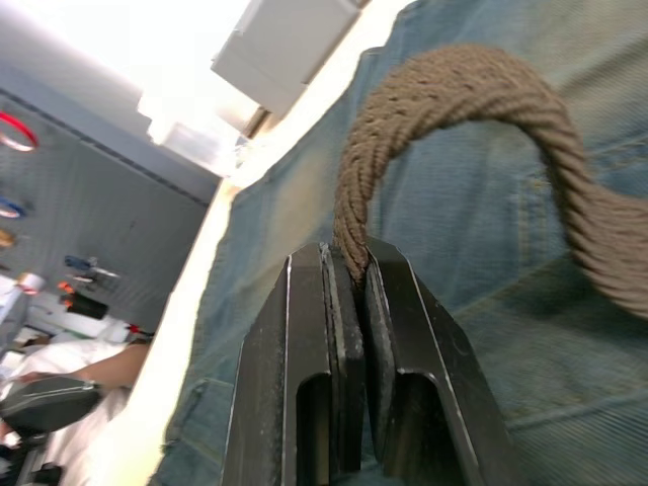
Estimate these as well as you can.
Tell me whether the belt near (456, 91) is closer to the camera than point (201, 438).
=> Yes.
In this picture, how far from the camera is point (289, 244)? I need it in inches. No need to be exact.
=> 13 inches.
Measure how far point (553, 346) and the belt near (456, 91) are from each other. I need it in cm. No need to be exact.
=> 8 centimeters.
